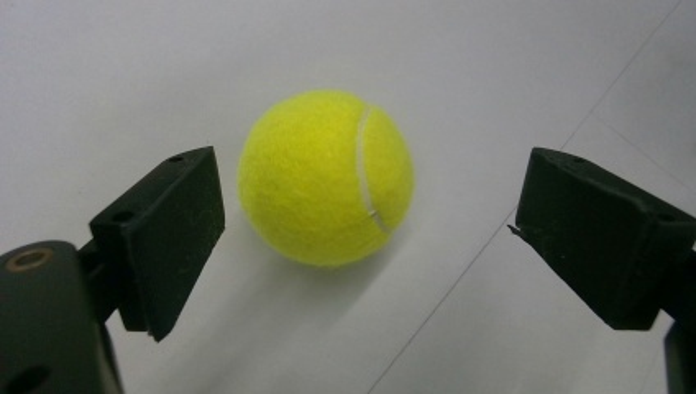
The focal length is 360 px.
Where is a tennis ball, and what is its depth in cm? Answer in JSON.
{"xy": [325, 176], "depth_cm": 10.8}
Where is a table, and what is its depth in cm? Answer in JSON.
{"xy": [493, 74], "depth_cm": 22.0}
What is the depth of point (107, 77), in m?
0.173
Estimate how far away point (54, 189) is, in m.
0.149
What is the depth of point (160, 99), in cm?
17.3
